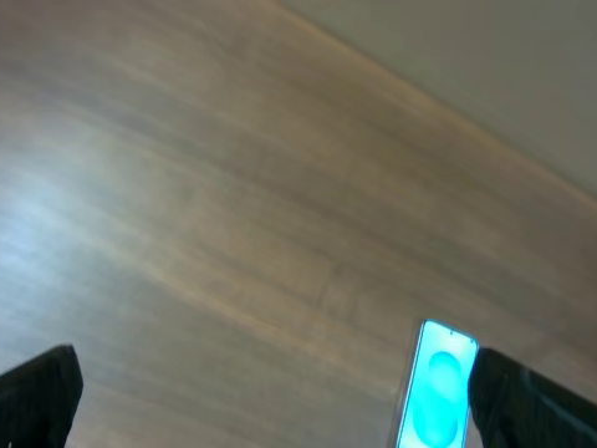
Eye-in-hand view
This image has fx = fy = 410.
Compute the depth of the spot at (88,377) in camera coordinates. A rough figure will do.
approx. 0.32 m
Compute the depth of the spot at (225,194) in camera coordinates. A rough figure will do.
approx. 0.41 m
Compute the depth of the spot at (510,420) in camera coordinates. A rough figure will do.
approx. 0.08 m
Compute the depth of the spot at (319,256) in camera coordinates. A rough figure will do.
approx. 0.42 m
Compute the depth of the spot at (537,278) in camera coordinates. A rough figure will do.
approx. 0.51 m
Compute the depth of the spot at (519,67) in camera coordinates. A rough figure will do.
approx. 0.48 m
